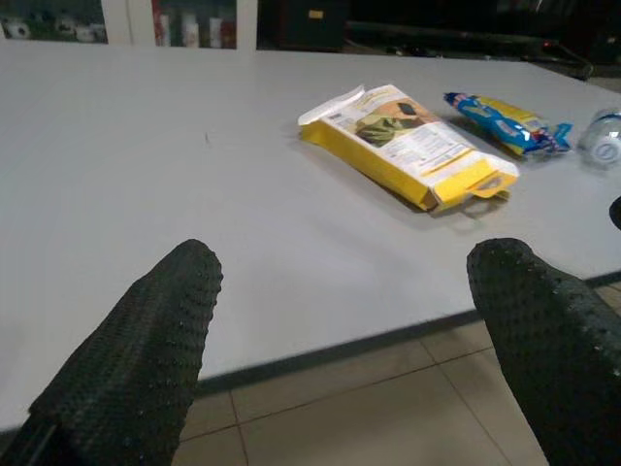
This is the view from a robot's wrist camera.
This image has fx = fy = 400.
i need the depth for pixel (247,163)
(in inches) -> Approx. 14.8 in.
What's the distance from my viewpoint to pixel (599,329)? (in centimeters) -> Approx. 6.2 cm.
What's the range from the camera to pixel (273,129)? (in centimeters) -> Approx. 45.2 cm.
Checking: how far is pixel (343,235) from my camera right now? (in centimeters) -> Approx. 30.3 cm.
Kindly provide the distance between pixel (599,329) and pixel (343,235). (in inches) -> Approx. 9.5 in.
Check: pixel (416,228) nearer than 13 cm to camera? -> No.
